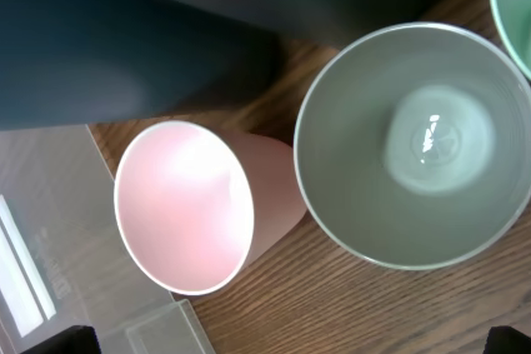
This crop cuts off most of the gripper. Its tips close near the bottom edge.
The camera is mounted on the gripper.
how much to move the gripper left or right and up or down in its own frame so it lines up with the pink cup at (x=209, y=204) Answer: left: 4.2 cm and down: 2.2 cm
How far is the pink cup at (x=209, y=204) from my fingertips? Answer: 13.8 cm
